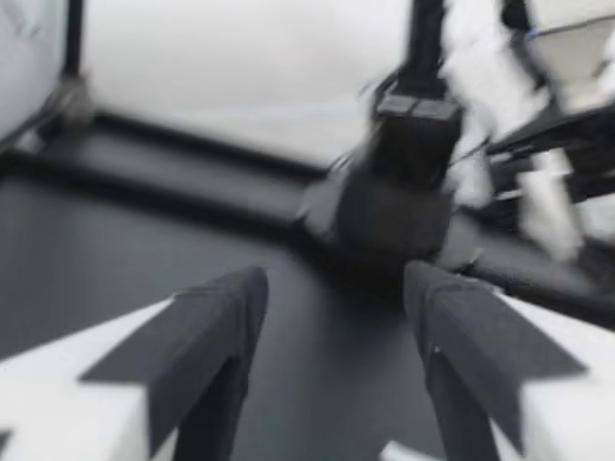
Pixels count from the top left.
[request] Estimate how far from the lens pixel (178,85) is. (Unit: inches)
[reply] 40 in.
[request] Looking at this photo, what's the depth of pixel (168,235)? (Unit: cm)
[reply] 76 cm.
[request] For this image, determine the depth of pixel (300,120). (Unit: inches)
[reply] 42 in.
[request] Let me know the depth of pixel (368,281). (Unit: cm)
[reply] 75 cm.
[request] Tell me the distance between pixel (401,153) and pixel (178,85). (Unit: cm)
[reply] 41 cm.
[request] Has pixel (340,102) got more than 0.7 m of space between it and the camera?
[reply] Yes.
